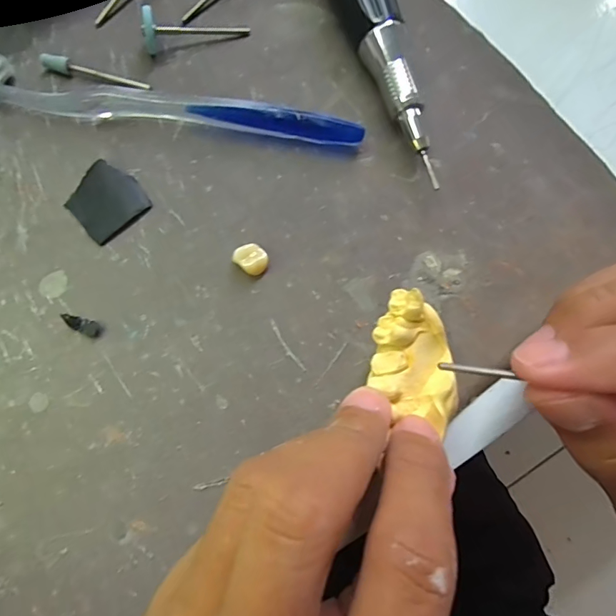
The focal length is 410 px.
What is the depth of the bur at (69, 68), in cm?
17.7
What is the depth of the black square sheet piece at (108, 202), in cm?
16.3
